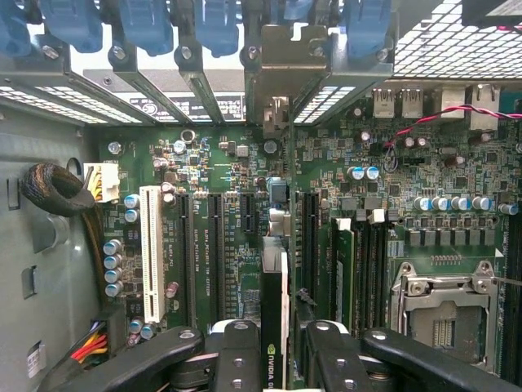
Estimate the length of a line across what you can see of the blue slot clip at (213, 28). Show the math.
Actual size ≈ 1.2 cm
Opposite edges: (195, 28), (237, 28)
Size in the image = 237 - 195 = 42 px
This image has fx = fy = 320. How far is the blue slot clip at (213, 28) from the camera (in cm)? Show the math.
Distance from the camera = focal length × actual size / size in the image = 320 × 1.2 / 42 = 9.1 cm
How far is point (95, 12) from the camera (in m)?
0.087
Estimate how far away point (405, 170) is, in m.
0.213
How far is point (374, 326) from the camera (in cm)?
21.8
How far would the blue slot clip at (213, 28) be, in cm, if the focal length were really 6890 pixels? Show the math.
Distance from the camera = focal length × actual size / size in the image = 6890 × 1.2 / 42 = 196.9 cm
